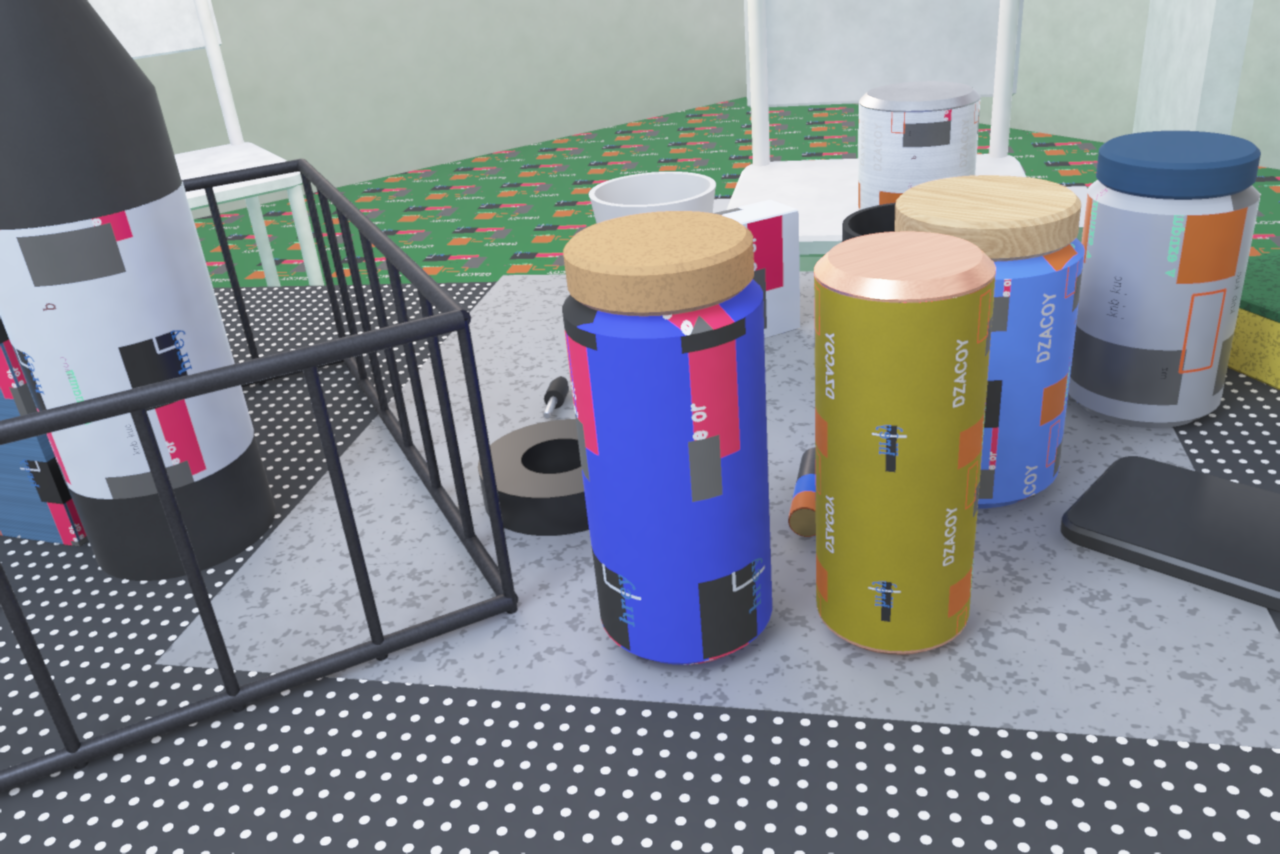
Estimate how far from the lens point column 996, row 481 is.
around 0.42 m
Compute the depth of the plug at column 555, row 395 in camera coordinates.
around 0.54 m
Say which is nearer to the lens: the can at column 899, row 435 or point column 96, row 238.
the can at column 899, row 435
I'd like the distance from the camera to the jar at column 672, row 430.
around 0.31 m
Point column 410, row 330 or point column 881, row 852, which one's closer?
point column 881, row 852
Looking at this photo, what's the depth of point column 1139, row 316?
around 0.45 m
How far off is the plug at column 555, row 395 from the jar at column 672, row 430?
around 0.24 m
